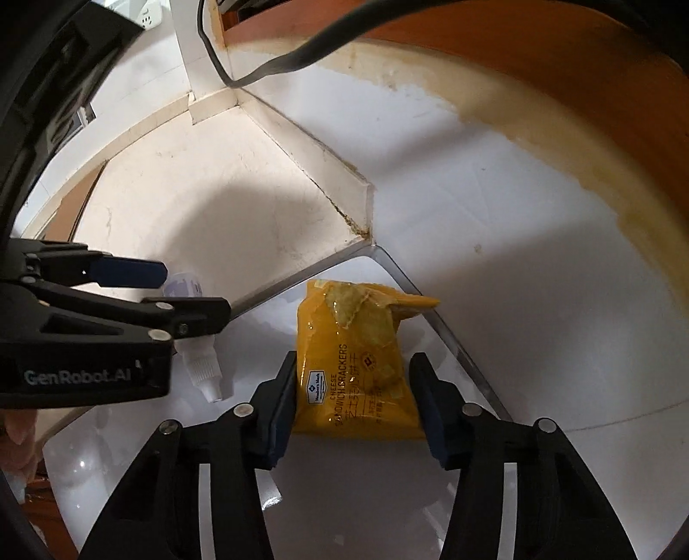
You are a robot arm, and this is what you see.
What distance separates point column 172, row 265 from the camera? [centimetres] roughly 19.8 centimetres
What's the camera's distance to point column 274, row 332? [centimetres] roughly 17.2 centimetres
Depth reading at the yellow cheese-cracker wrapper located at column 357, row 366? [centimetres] roughly 11.0 centimetres
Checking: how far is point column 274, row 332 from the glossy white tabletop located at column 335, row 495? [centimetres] roughly 11.6 centimetres
